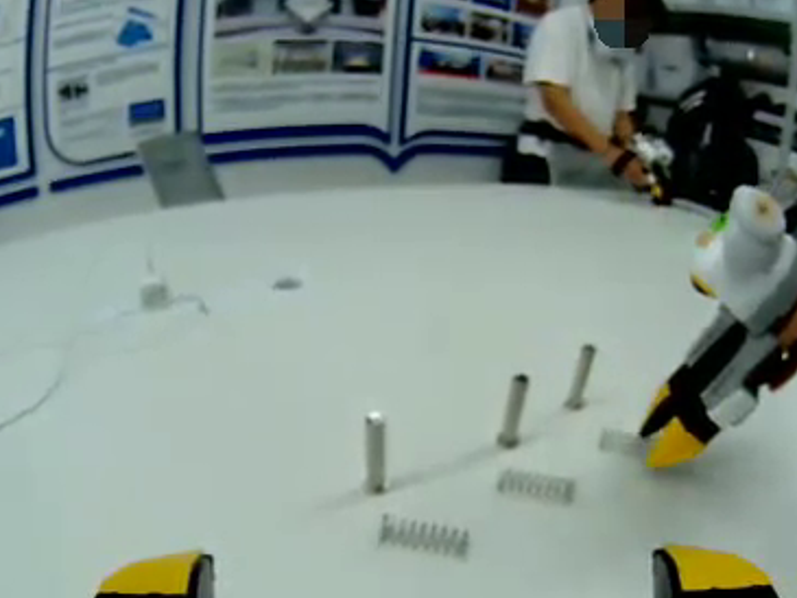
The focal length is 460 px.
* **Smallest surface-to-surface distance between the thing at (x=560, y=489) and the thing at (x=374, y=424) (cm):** 8
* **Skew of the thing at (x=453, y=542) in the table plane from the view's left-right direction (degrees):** 13
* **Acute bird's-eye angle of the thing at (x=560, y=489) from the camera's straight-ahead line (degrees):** 74
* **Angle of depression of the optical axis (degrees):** 24
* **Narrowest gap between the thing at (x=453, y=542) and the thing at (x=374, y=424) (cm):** 2
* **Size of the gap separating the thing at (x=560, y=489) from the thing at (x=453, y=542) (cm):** 5
